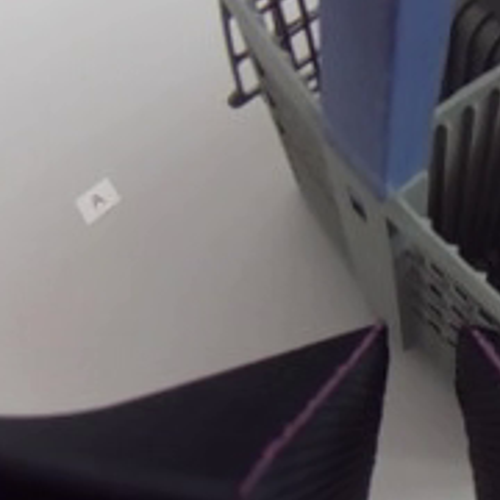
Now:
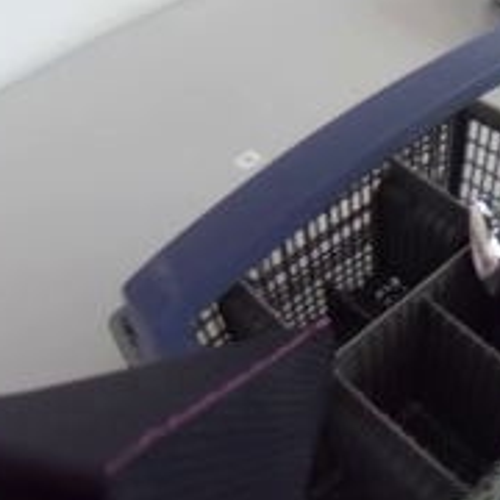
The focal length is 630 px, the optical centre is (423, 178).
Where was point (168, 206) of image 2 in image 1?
out of view
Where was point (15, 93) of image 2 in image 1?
out of view
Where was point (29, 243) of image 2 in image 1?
out of view
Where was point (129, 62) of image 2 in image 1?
out of view
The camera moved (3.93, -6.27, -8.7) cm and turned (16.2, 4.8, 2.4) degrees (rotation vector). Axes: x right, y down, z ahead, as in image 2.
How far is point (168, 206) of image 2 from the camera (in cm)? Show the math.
Same point in image 1: out of view, so can't triangulate
Depth ≈ 42.6 cm
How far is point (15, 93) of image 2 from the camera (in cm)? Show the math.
Same point in image 1: out of view, so can't triangulate
Depth ≈ 51.4 cm
